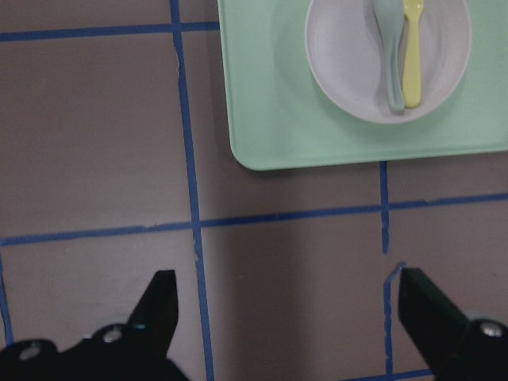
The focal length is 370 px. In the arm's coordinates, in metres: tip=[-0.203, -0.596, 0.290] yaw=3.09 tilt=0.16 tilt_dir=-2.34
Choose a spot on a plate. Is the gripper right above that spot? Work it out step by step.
Plate: at (343, 39)
Spot straight below the gripper: (249, 201)
Error right in the picture: about 0.112 m
Error up in the picture: about 0.190 m
Picture right, in the arm's axes = (cos(yaw), sin(yaw)) = (cos(3.09), sin(3.09)) = (-0.999, 0.052)
Picture up, in the arm's axes = (-sin(yaw), cos(yaw)) = (-0.052, -0.999)
Move = error right * picture right + error up * picture up = 0.112 * (-0.999, 0.052) + 0.190 * (-0.052, -0.999) = (-0.122, -0.184) m
Target = tip + move = (-0.203, -0.596) + (-0.122, -0.184) = (-0.325, -0.780) m
Length of the move = sqrt((-0.122)^2 + (-0.184)^2) = 0.221 m
Lined up (within 0.02 m)? 0.221 >= 0.02, so no
